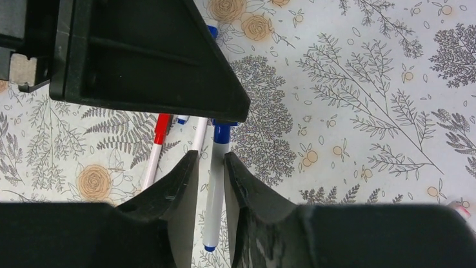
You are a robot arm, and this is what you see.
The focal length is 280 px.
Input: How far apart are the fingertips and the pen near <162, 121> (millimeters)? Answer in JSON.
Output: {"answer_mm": 143}
